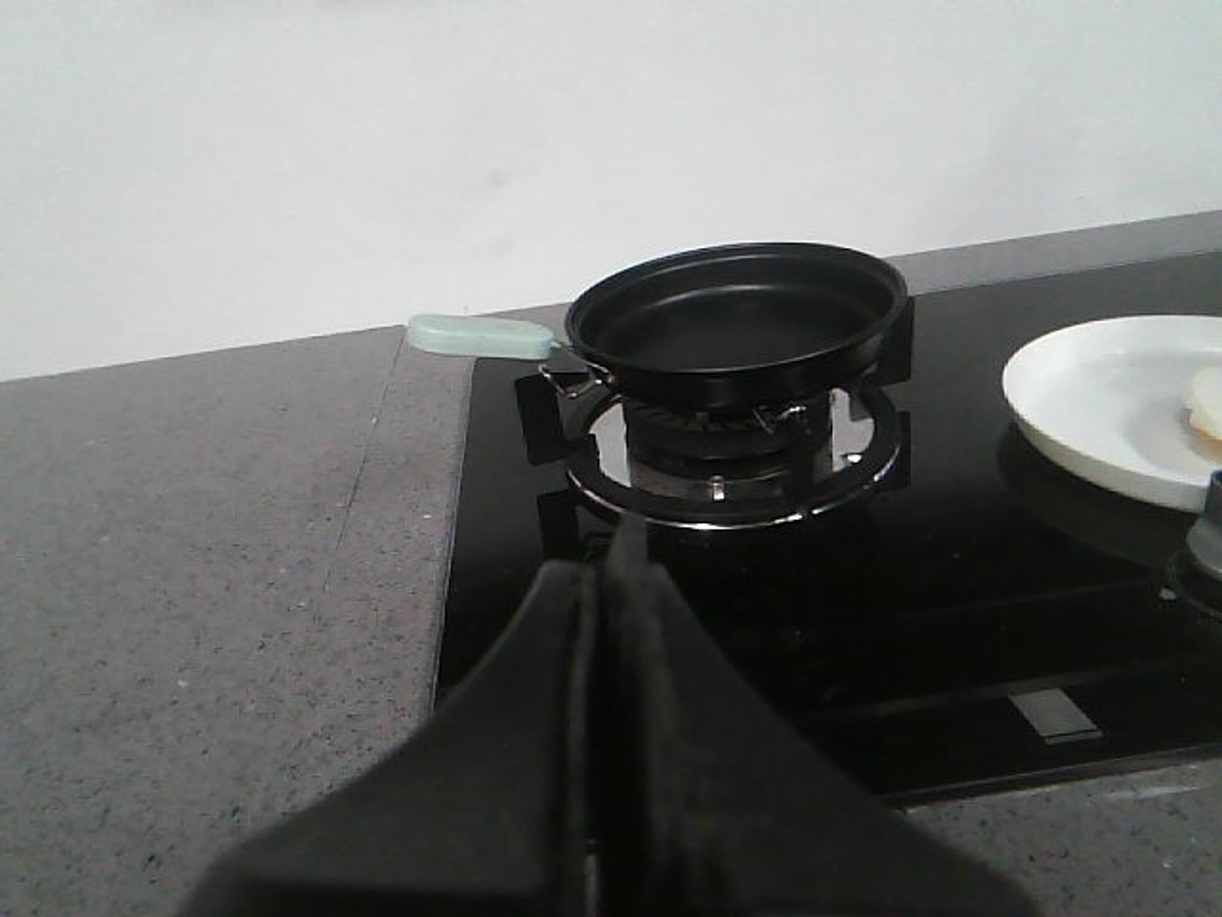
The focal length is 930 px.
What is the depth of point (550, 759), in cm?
6.8
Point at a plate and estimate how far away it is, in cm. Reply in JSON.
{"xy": [1096, 390], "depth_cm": 50.5}
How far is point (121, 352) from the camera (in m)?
0.743
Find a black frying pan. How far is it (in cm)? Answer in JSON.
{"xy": [722, 329], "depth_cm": 51.7}
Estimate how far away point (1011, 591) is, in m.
0.378
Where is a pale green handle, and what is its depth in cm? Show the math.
Location: (464, 335)
Opposite edges: (407, 332), (554, 341)
Apparent size = sqrt((554 - 407)^2 + (341 - 332)^2) = 147 px
True size ≈ 6.4 cm
Depth = focal length * true size / apparent size = 930 * 6.4 / 147 = 40.5 cm
